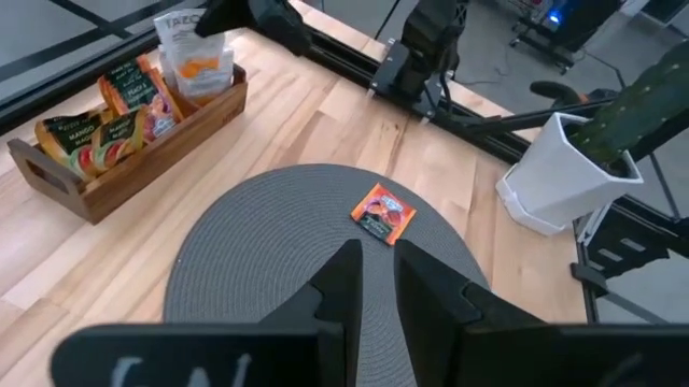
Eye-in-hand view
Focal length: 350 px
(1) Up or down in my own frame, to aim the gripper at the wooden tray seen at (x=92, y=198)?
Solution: down
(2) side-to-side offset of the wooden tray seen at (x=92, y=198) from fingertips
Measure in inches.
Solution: left 9.6 in
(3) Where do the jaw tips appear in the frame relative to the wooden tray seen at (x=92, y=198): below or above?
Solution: below
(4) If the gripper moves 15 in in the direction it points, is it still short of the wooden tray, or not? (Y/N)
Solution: N
